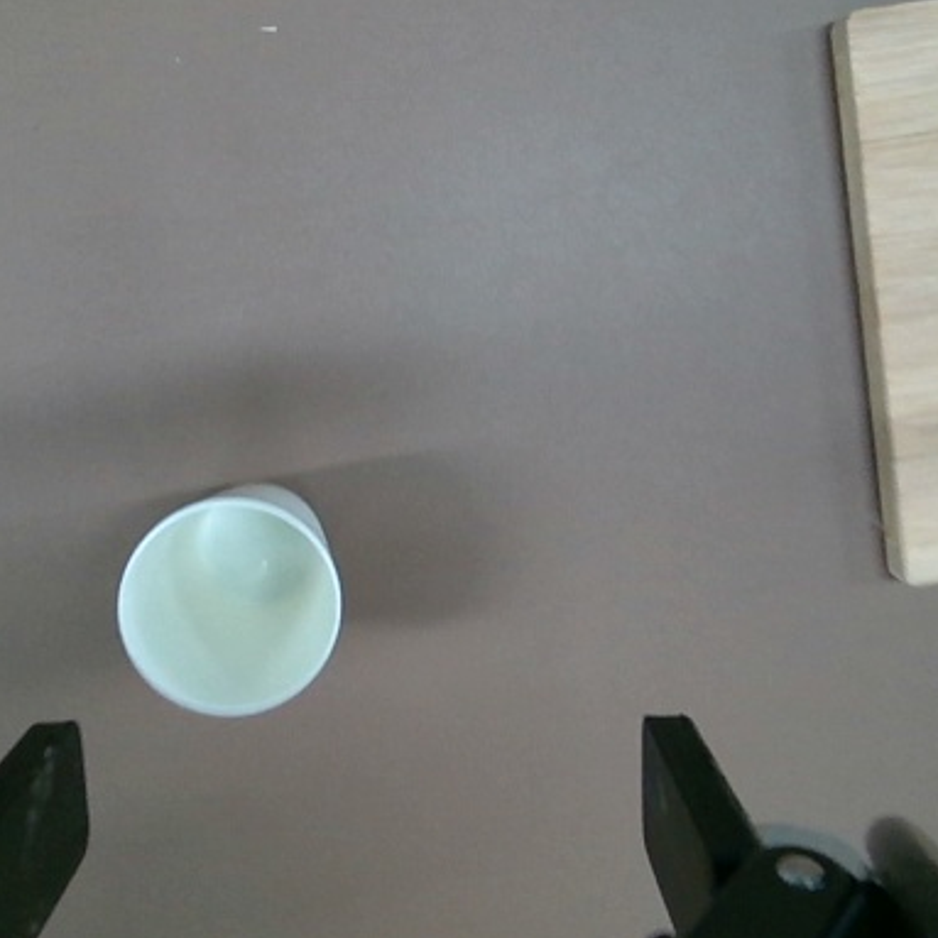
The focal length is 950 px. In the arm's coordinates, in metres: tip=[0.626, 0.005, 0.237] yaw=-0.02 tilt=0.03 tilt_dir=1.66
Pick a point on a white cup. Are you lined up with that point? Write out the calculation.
White cup: at (231, 593)
Spot straight below the gripper: (396, 482)
Offset right in the picture ≈ -0.069 m
Offset up in the picture ≈ -0.044 m
Picture right, in the arm's axes = (cos(yaw), sin(yaw)) = (cos(-0.02), sin(-0.02)) = (1.000, -0.020)
Picture up, in the arm's axes = (-sin(yaw), cos(yaw)) = (0.020, 1.000)
Move = offset right × picture right + offset up × picture up = -0.069 × (1.000, -0.020) + (-0.044) × (0.020, 1.000) = (-0.070, -0.043) m
Goal = tip + move = (0.626, 0.005) + (-0.070, -0.043) = (0.556, -0.038) m
Length of the move = √((-0.070)² + (-0.043)²) = 0.082 m
Lined up (within 0.02 m)? 0.082 ≥ 0.02, so no
